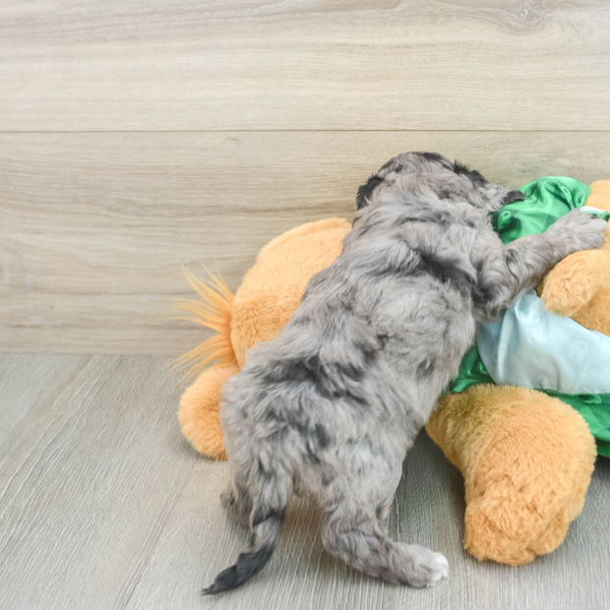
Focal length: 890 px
In this picture, how far from the camera is the stuffed animal @ 553,435 in m? 0.634m
Tell me how far it is between the gray merle puppy @ 376,359 and the stuffed animal @ 553,435. Answer in m. 0.140m
Checking: how far is the point at 2,455 from the point at 202,549 in m? 0.235m
The point at 354,112 is how far from the point at 178,355 in m? 0.323m
Estimate the distance between the camera and the point at 178,355. Answer in m. 0.910m
